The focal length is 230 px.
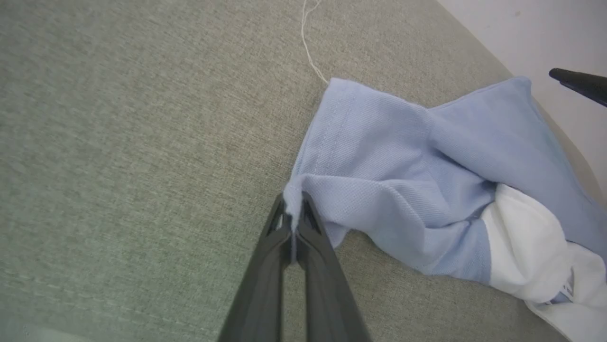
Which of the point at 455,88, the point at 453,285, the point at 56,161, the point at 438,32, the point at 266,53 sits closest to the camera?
the point at 56,161

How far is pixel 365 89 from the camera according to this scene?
145 millimetres

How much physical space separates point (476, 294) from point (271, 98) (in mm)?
209

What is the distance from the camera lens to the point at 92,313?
0.095 meters

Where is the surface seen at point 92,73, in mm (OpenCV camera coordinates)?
(-99, -44, 107)

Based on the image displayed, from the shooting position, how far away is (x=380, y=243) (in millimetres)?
138

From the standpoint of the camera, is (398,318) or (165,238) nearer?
(165,238)

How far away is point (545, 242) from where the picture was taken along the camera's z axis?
0.516 ft

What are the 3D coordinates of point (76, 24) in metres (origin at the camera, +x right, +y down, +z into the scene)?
(-0.111, -0.069, 0.108)

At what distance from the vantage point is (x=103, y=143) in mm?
104

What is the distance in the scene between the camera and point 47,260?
0.092 metres

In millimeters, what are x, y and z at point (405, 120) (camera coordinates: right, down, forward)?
(69, -30, 157)

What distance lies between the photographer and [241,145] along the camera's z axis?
126mm

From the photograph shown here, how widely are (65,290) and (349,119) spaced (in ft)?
0.516

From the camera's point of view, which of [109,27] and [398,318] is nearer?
[109,27]

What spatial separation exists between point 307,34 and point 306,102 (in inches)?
2.05

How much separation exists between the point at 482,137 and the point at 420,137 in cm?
6.8

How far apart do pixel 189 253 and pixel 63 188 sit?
61 millimetres

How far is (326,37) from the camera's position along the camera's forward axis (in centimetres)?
16.4

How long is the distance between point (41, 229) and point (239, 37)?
133 mm

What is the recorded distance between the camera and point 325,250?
69 millimetres

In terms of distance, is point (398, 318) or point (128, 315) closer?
point (128, 315)

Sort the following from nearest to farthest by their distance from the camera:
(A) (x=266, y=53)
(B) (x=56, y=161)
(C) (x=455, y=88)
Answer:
(B) (x=56, y=161) < (A) (x=266, y=53) < (C) (x=455, y=88)
